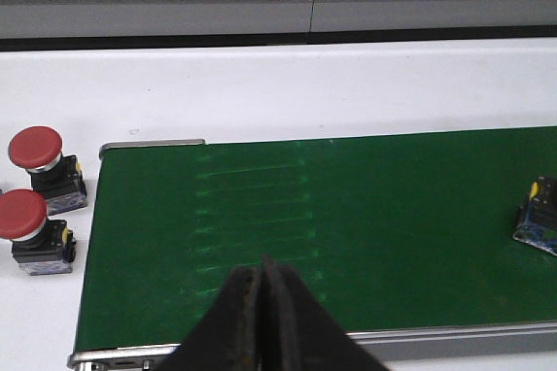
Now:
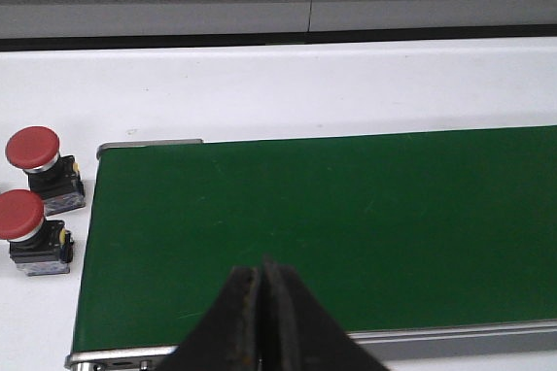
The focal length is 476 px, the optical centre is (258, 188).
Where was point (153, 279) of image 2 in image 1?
[155, 279]
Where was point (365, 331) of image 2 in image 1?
[367, 331]
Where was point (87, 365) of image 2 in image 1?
[89, 365]
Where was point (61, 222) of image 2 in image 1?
[63, 222]
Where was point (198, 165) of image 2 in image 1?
[201, 165]
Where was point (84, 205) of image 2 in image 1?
[86, 205]
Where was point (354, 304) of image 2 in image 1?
[356, 304]
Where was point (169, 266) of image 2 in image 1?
[172, 266]
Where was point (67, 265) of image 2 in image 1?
[69, 265]
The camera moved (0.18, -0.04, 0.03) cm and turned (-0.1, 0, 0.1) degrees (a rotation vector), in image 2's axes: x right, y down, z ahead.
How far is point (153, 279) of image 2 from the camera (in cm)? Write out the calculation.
Match in image 1: (155, 279)
Lens distortion: small
Corrected for the turn = (155, 279) rotated by (0.1, 0, -0.1) degrees = (155, 278)
Parallax in x = 155 - 153 = 2 px, too small to triangulate
Depth by eye: about 30.1 cm
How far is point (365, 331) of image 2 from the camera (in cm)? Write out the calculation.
Match in image 1: (367, 331)
Lens distortion: small
Corrected for the turn = (367, 331) rotated by (0.1, 0, -0.1) degrees = (367, 330)
Parallax in x = 367 - 365 = 2 px, too small to triangulate
Depth by eye: about 28.3 cm
